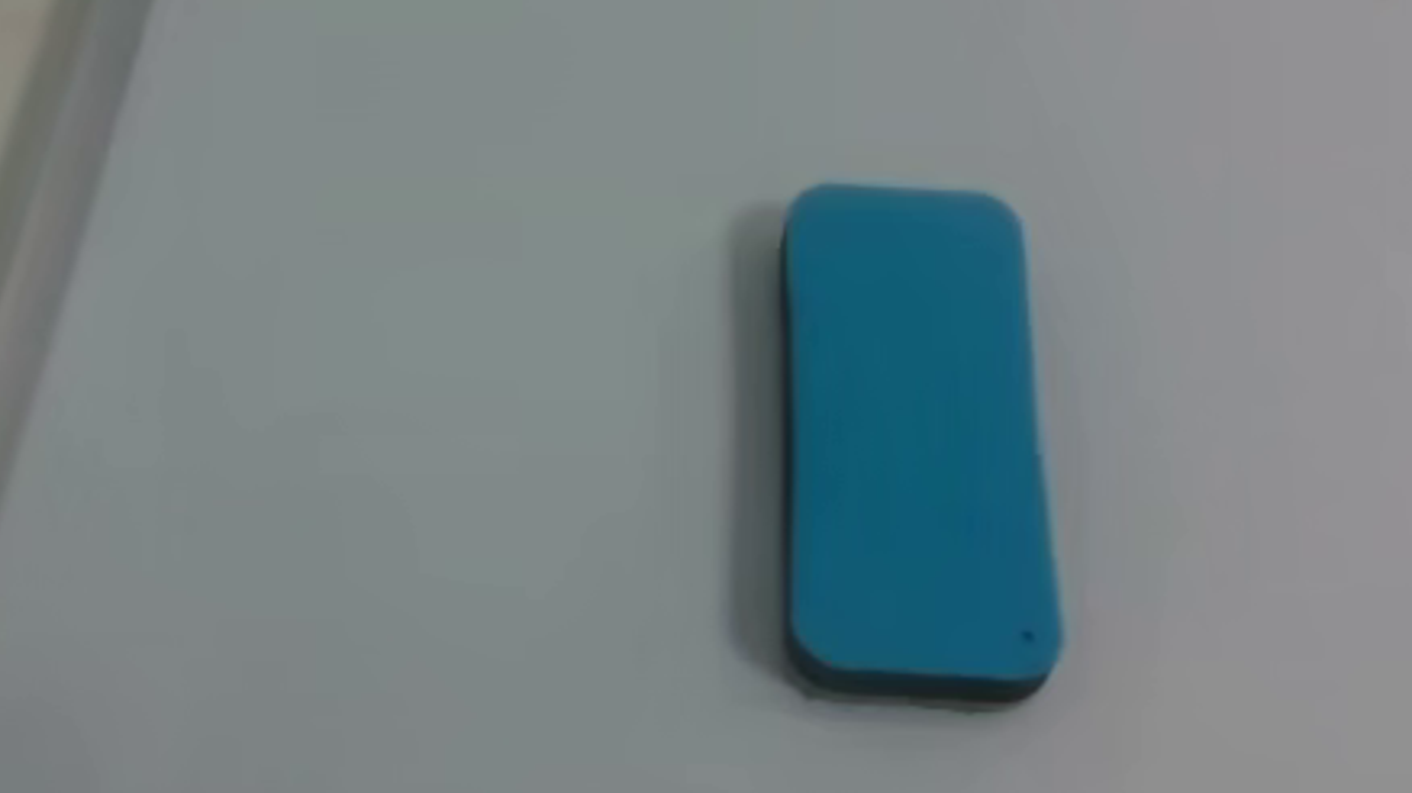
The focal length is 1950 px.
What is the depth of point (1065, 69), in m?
0.435
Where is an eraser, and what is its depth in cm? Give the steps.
Position in the image: (920, 543)
Endpoints: (792, 446), (1040, 443)
Span in the image = sqrt((1040 - 792)**2 + (446 - 443)**2) = 248 px
Actual span ~ 4.7 cm
Distance from the camera = focal length * actual span / span in the image = 1950 * 4.7 / 248 = 37.0 cm
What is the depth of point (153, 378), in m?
0.380
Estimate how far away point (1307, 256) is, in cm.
41.3
